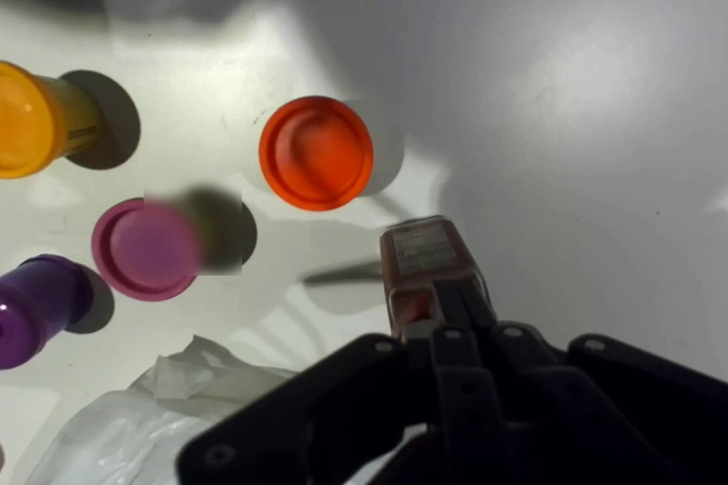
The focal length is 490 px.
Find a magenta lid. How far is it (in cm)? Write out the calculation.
Location: (146, 253)
Edges: (92, 239), (199, 262)
Size in pixels = √((199 - 92)² + (262 - 239)²) = 109 px
True size ≈ 5.0 cm
Depth = focal length × true size / size in pixels = 490 × 5.0 / 109 = 22.5 cm
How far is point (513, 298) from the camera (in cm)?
29.8
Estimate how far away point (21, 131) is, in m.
0.220
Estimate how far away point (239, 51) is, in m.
0.256
